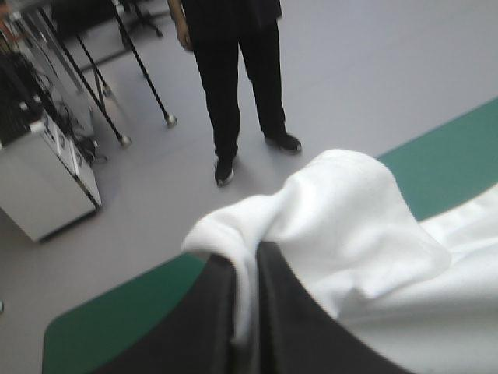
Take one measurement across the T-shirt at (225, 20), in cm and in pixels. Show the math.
Real span ~ 36.3 cm
Opposite edges: (187, 20), (275, 20)
Span in the image = 275 - 187 = 88 px
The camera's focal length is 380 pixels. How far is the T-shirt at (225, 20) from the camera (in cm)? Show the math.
Depth = focal length * real span / span in the image = 380 * 36.3 / 88 = 156.7 cm
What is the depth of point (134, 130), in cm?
282.5
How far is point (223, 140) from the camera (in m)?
2.01
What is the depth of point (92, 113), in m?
3.19
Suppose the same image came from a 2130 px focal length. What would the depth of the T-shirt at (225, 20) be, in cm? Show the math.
Depth = focal length * real span / span in the image = 2130 * 36.3 / 88 = 878.6 cm
